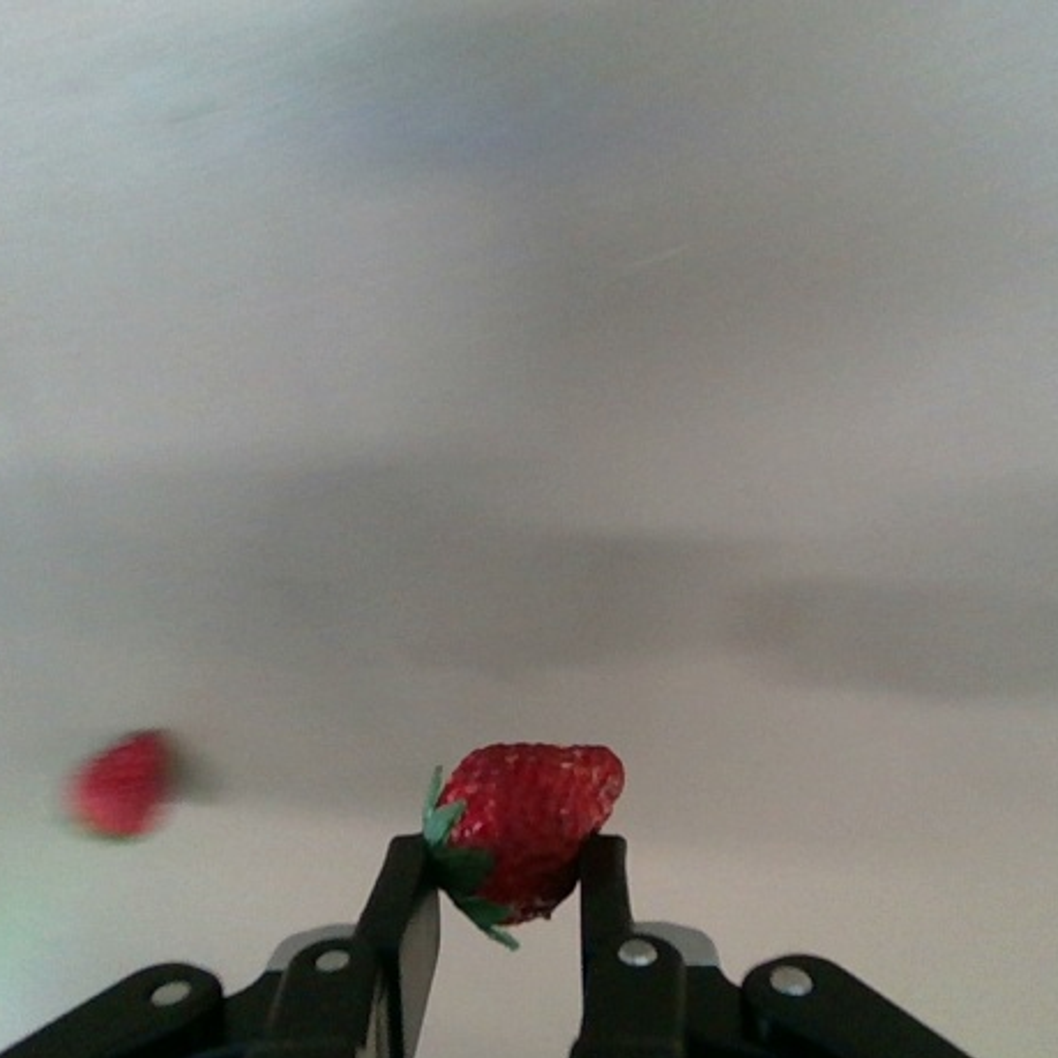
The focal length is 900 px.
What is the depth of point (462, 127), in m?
0.177
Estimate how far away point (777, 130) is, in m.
0.161
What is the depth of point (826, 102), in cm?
15.7
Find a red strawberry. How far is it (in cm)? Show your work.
Location: (116, 794)
Edges: (119, 741), (119, 835)
Size in pixels = 835 - 741 = 94 px
Actual size ≈ 3.3 cm
Distance from the camera = focal length * actual size / size in pixels = 900 * 3.3 / 94 = 31.6 cm
